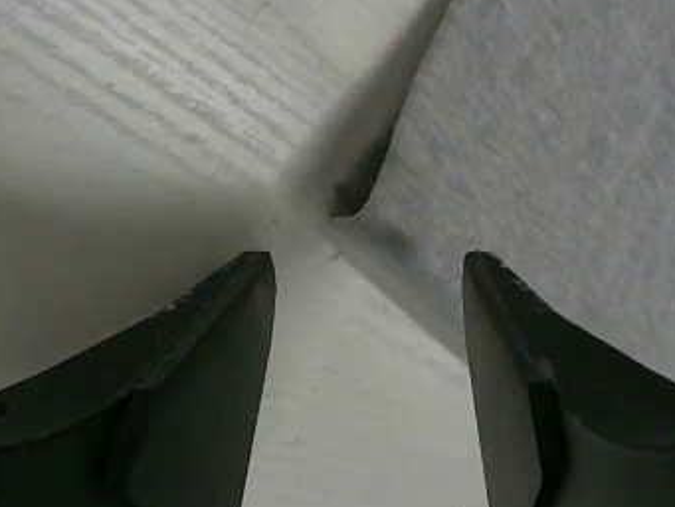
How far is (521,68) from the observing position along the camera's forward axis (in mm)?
186

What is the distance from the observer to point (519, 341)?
95mm

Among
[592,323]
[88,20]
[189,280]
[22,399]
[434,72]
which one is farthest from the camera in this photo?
[592,323]

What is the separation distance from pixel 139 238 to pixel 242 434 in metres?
0.04

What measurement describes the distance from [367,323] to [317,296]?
17mm

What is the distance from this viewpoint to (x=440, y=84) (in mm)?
171

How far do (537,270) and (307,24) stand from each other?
10.1cm

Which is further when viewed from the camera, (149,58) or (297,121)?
(297,121)

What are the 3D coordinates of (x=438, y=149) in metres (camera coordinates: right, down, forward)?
(0.023, -0.024, 0.176)

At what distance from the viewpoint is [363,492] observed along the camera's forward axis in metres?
0.19

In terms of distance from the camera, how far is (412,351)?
190mm

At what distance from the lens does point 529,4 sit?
0.18 m

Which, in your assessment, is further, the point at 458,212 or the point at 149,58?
the point at 458,212

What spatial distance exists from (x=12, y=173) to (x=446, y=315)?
109 millimetres

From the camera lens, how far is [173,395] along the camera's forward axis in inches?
3.67

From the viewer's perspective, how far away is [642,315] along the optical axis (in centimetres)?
25.2

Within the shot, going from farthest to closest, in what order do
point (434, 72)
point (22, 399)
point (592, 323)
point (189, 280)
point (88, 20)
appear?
point (592, 323) > point (434, 72) > point (189, 280) > point (88, 20) > point (22, 399)

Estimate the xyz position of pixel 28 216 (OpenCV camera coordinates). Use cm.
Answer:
(-5.0, -0.6, 12.7)

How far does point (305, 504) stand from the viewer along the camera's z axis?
183 millimetres

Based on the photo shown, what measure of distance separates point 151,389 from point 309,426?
9.5 centimetres

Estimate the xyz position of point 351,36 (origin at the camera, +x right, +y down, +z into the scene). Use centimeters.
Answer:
(0.3, -4.4, 15.5)

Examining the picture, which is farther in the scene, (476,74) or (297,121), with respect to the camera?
(476,74)

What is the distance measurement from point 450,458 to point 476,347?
0.286 feet
